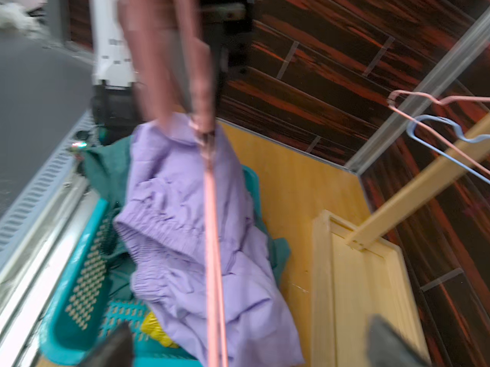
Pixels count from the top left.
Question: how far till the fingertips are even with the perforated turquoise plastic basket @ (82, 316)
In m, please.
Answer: 0.162m more.

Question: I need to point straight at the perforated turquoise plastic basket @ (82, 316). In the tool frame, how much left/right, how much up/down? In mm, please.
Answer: You'd move 210mm to the left and 200mm down.

